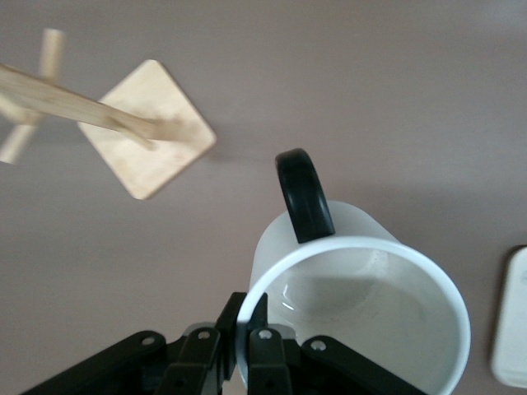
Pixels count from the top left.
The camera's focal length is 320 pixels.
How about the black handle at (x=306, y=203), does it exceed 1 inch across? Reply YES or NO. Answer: NO
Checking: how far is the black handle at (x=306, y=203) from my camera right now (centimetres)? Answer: I'd estimate 12.3 centimetres.
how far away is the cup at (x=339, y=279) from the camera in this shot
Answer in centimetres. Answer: 20.3 centimetres from the camera.
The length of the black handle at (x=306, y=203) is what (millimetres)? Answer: 37 millimetres end to end.
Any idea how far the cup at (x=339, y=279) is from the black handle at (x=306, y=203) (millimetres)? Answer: Around 98 millimetres.
